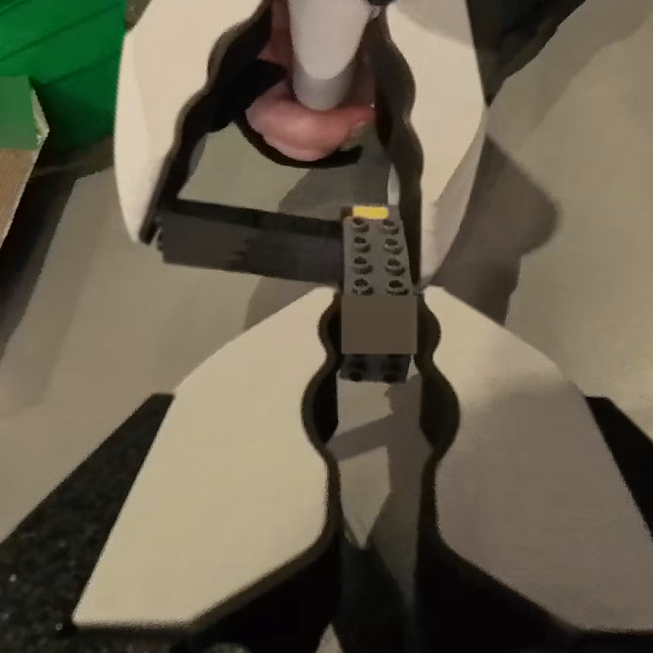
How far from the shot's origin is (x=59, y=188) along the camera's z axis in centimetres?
45.6

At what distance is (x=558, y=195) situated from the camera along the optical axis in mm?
223

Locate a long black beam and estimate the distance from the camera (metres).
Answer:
(253, 242), 0.155 metres

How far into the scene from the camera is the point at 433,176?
15.6cm

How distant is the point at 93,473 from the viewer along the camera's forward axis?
84 mm

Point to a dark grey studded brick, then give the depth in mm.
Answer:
(379, 257), 146 mm

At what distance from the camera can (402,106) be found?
0.563 feet

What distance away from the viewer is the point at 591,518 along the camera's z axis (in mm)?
72

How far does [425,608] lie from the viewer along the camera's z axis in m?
0.160
